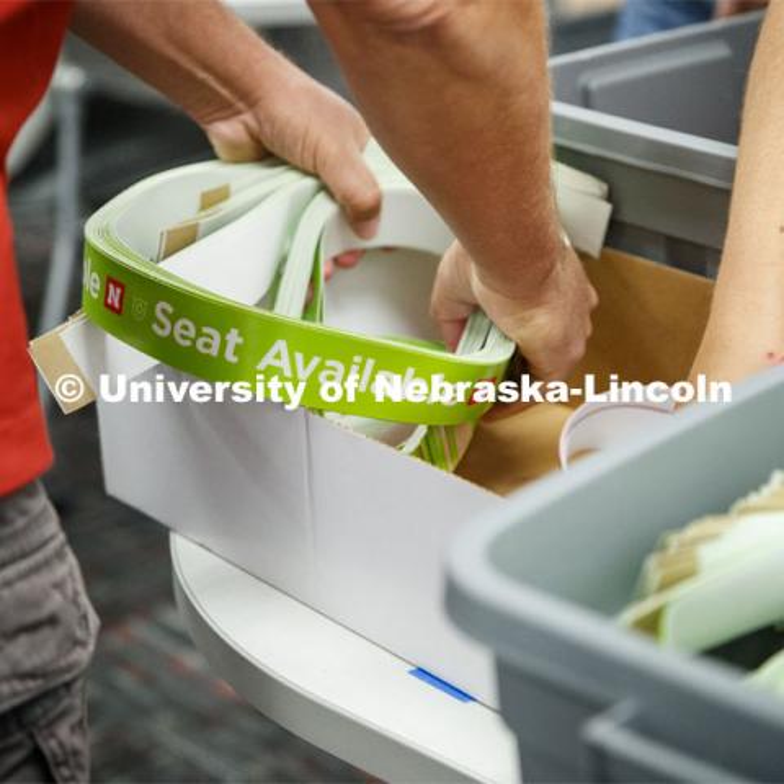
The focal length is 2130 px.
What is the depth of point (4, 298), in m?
2.053
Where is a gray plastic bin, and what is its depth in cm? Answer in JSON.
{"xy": [659, 134], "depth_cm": 217.5}
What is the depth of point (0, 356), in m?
2.061
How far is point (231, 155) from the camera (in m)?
2.320
